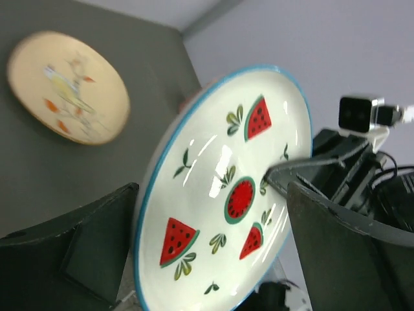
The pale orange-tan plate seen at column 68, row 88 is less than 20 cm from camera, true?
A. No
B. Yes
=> A
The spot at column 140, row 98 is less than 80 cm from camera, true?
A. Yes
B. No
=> A
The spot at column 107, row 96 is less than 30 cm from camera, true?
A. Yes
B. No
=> B
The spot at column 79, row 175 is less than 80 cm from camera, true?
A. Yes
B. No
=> A
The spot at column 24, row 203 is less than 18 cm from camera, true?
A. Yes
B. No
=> B
